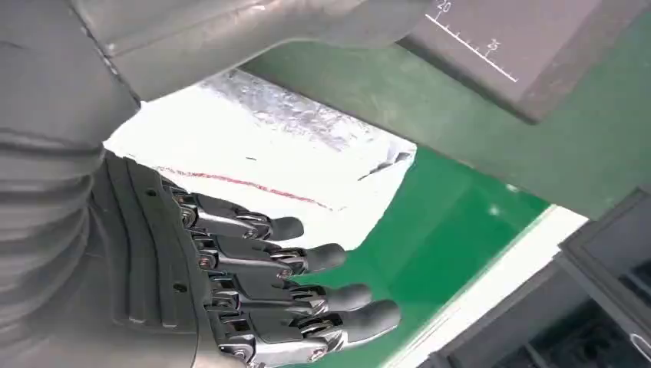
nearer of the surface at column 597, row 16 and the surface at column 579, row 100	the surface at column 597, row 16
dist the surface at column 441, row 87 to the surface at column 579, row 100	0.164 meters
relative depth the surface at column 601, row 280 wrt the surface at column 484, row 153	1.624 meters
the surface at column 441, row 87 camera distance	0.269 meters
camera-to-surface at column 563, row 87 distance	0.256 meters
